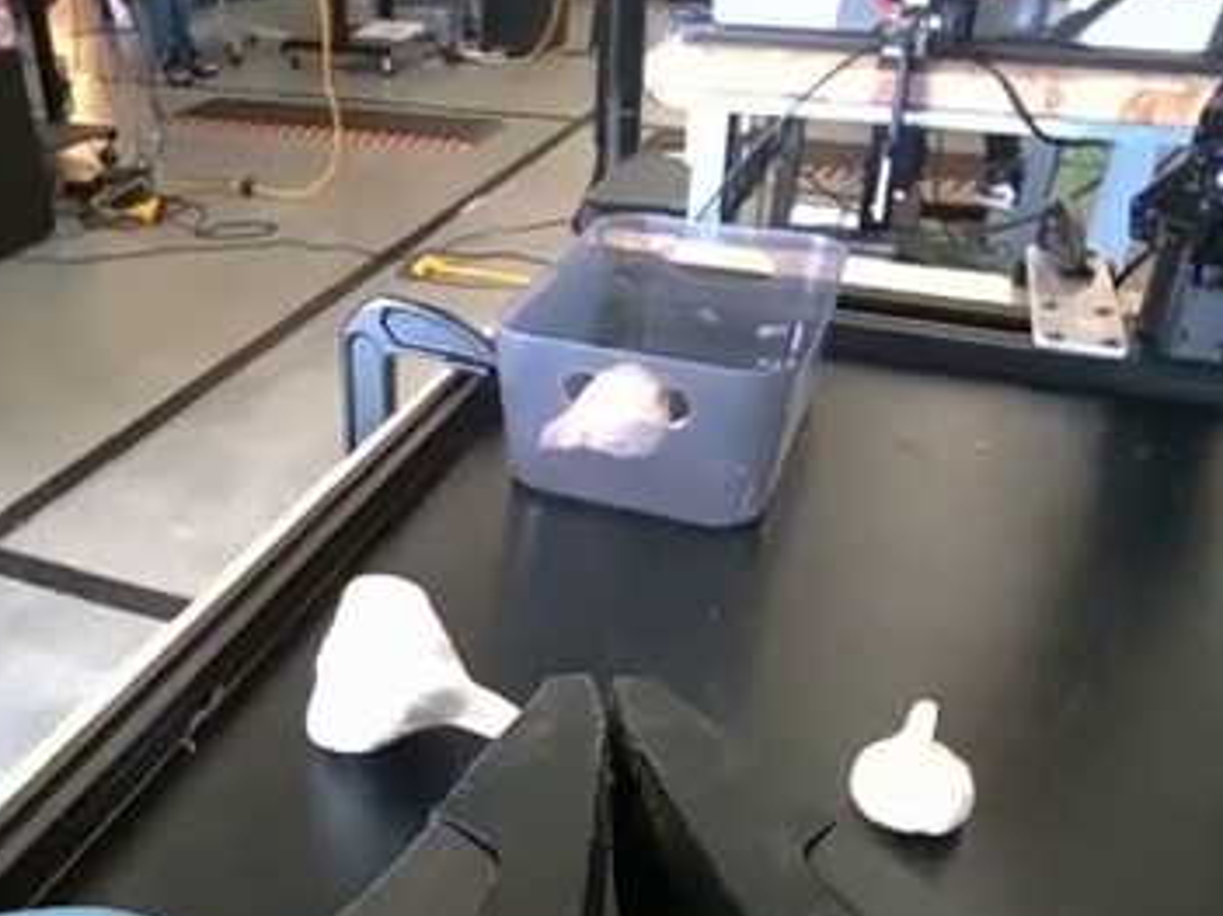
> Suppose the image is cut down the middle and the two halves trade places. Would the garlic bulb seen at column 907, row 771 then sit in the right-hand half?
no
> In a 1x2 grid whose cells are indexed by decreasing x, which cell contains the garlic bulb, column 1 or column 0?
column 0
